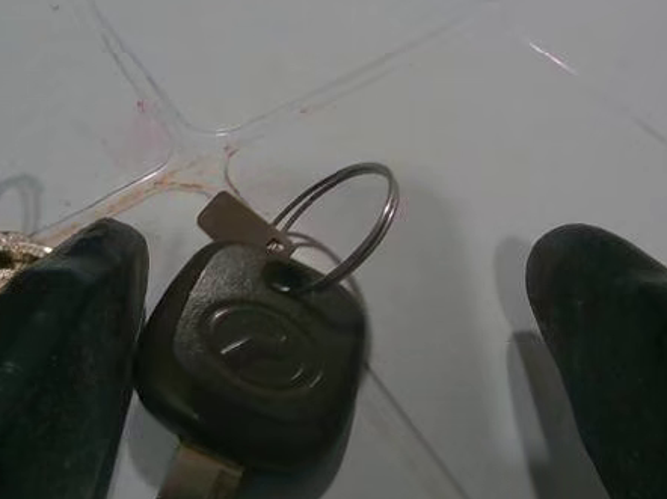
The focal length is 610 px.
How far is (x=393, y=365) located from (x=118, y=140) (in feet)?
0.24

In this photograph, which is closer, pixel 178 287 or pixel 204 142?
pixel 178 287

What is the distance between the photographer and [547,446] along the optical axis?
0.10 meters

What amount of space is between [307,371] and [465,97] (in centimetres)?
9.2

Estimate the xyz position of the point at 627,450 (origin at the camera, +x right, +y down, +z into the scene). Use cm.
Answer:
(3.8, 2.6, 8.4)

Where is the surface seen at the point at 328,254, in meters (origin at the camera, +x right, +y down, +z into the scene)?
(-0.001, 0.001, 0.114)

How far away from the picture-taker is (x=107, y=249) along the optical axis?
8.6cm

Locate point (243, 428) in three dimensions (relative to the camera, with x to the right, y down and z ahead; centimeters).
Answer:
(-1.2, 2.4, 8.2)

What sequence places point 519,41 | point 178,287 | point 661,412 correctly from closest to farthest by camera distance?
point 661,412
point 178,287
point 519,41

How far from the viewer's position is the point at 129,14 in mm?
153

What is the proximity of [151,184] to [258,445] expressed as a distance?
59 millimetres

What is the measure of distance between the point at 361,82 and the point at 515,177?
44 mm

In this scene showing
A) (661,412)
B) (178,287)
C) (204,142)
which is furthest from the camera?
(204,142)

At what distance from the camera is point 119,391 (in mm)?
88

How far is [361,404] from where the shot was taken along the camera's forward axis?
0.10 metres

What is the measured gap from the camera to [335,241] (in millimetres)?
116

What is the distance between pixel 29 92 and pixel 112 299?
0.239 ft

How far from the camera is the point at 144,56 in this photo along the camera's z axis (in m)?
0.14

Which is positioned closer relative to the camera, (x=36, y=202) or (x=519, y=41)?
(x=36, y=202)

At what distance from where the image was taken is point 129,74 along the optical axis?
5.41 inches

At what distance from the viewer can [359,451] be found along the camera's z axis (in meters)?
0.09

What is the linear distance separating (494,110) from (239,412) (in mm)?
102
